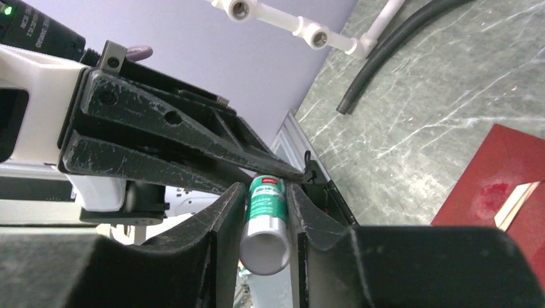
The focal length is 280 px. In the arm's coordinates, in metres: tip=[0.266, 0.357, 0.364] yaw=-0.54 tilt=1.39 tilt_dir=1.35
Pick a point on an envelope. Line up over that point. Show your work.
Envelope: at (506, 166)
Going straight down, the gripper lands at: (266, 187)
Gap right in the image ≈ -0.017 m (measured parallel to the ground, though from here the point appears right of the landing spot)
Gap up in the image ≈ 0.067 m
Image right, in the arm's axes = (cos(yaw), sin(yaw)) = (cos(-0.54), sin(-0.54)) = (0.858, -0.514)
Image up, in the arm's axes = (-sin(yaw), cos(yaw)) = (0.514, 0.858)
Move = gap right × image right + gap up × image up = -0.017 × (0.858, -0.514) + 0.067 × (0.514, 0.858) = (0.020, 0.066) m
Goal = tip + move = (0.266, 0.357) + (0.020, 0.066) = (0.286, 0.423) m
Distance to move = √(0.020² + 0.066²) = 0.069 m
Lined up before the move (within 0.02 m)? 0.069 ≥ 0.02, so no
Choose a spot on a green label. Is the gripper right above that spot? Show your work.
Green label: at (267, 199)
Going straight down, the gripper lands at: (266, 187)
Gap right in the image ≈ 0.013 m
Gap up in the image ≈ -0.008 m
Image right, in the arm's axes = (cos(yaw), sin(yaw)) = (cos(-0.54), sin(-0.54)) = (0.858, -0.514)
Image up, in the arm's axes = (-sin(yaw), cos(yaw)) = (0.514, 0.858)
Move = gap right × image right + gap up × image up = 0.013 × (0.858, -0.514) + (-0.008) × (0.514, 0.858) = (0.007, -0.014) m
Goal = tip + move = (0.266, 0.357) + (0.007, -0.014) = (0.273, 0.343) m
Distance to move = √(0.007² + (-0.014)²) = 0.016 m
Lined up (within 0.02 m)? 0.016 < 0.02, so yes
